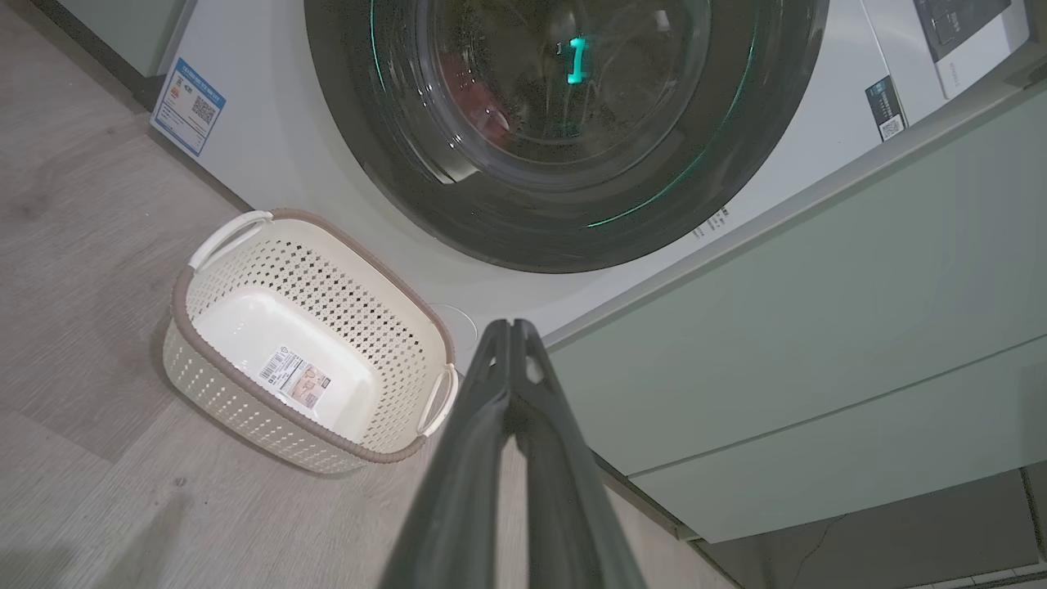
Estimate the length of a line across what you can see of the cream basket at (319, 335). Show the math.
Real size ≈ 25.3 cm
Endpoints: (239, 434), (379, 263)
Size in the image = √((379 − 239)² + (434 − 263)²) = 221 px
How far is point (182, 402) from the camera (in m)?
0.43
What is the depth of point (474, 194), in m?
0.48
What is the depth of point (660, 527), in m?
1.06
